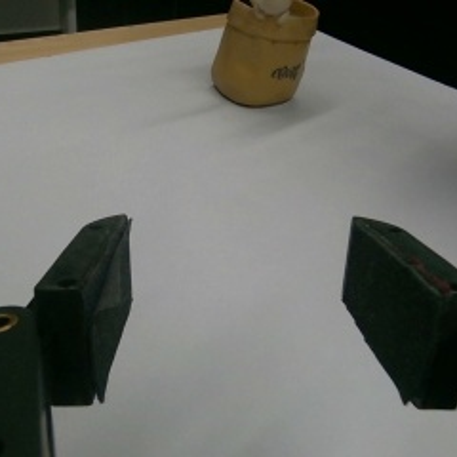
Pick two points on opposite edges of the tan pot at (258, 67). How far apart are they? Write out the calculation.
Real size ≈ 7.3 cm
Opposite edges: (223, 37), (303, 62)
Size in the image = √((303 - 223)² + (62 - 37)²) = 84 px
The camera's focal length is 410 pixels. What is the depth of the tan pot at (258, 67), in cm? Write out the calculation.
Depth = focal length · real size / size in the image = 410 · 7.3 / 84 = 35.6 cm
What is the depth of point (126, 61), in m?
0.41
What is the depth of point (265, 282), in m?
0.22
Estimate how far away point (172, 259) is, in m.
0.22
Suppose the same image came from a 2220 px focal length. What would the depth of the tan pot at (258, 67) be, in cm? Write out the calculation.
Depth = focal length · real size / size in the image = 2220 · 7.3 / 84 = 192.9 cm
